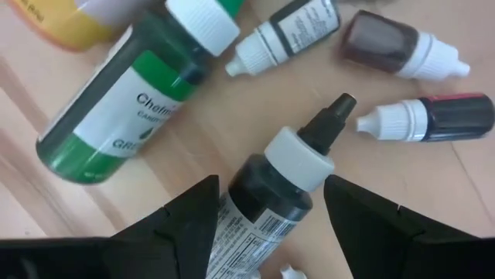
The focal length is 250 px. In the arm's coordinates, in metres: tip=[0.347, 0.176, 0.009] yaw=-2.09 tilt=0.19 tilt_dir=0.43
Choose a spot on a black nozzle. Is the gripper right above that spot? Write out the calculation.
Black nozzle: at (319, 134)
Spot straight below the gripper: (272, 183)
Offset right in the image ≈ 0.017 m
Offset up in the image ≈ 0.023 m
Image right, in the arm's axes = (cos(yaw), sin(yaw)) = (cos(-2.09), sin(-2.09)) = (-0.496, -0.868)
Image up, in the arm's axes = (-sin(yaw), cos(yaw)) = (0.868, -0.496)
Move = offset right × image right + offset up × image up = 0.017 × (-0.496, -0.868) + 0.023 × (0.868, -0.496) = (0.012, -0.026) m
Target = tip + move = (0.347, 0.176) + (0.012, -0.026) = (0.359, 0.150) m
Length of the move = √(0.012² + (-0.026)²) = 0.029 m
Lined up (within 0.02 m)? 0.029 ≥ 0.02, so no
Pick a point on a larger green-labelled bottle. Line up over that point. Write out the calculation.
Larger green-labelled bottle: at (150, 74)
Spot straight below the gripper: (272, 183)
Offset right in the image ≈ -0.045 m
Offset up in the image ≈ 0.046 m
Image right, in the arm's axes = (cos(yaw), sin(yaw)) = (cos(-2.09), sin(-2.09)) = (-0.496, -0.868)
Image up, in the arm's axes = (-sin(yaw), cos(yaw)) = (0.868, -0.496)
Move = offset right × image right + offset up × image up = -0.045 × (-0.496, -0.868) + 0.046 × (0.868, -0.496) = (0.062, 0.016) m
Target = tip + move = (0.347, 0.176) + (0.062, 0.016) = (0.409, 0.192) m
Length of the move = √(0.062² + 0.016²) = 0.064 m
Lined up to begin with (within 0.02 m)? 0.064 ≥ 0.02, so no
